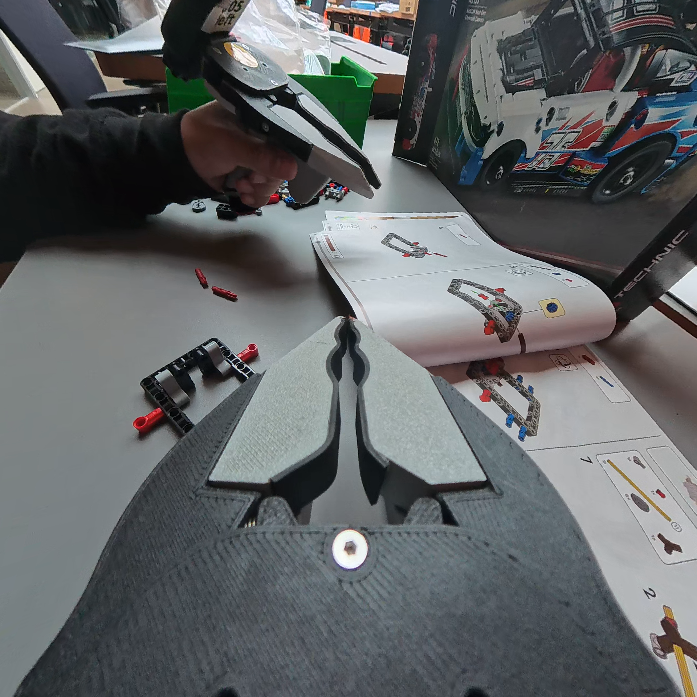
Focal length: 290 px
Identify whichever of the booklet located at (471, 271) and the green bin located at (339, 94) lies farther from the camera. The green bin
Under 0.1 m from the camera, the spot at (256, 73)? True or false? False
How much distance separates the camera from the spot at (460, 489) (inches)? 2.5 in
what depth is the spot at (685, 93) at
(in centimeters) 18.1 cm
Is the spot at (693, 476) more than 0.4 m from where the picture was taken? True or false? False
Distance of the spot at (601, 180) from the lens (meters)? 0.233 m
